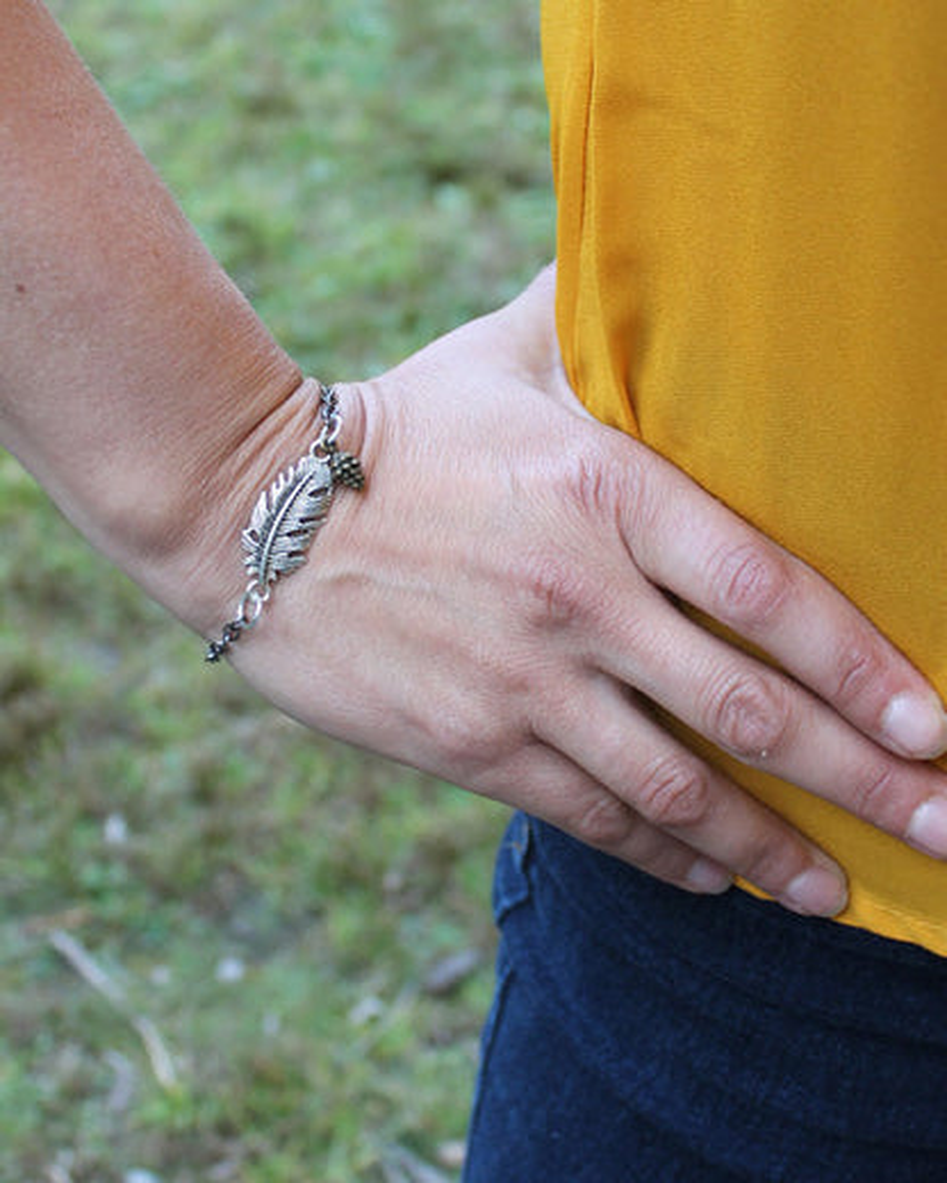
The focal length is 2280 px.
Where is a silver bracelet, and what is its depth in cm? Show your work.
Position in the image: (290, 519)
Edge pixels: (215, 663), (338, 394)
Size in pixels = √((338 - 215)² + (663 - 394)²) = 296 px
True size ≈ 5.6 cm
Depth = focal length · true size / size in pixels = 2280 · 5.6 / 296 = 43.1 cm
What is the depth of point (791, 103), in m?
0.374
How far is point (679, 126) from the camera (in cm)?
38.8
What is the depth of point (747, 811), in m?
0.429
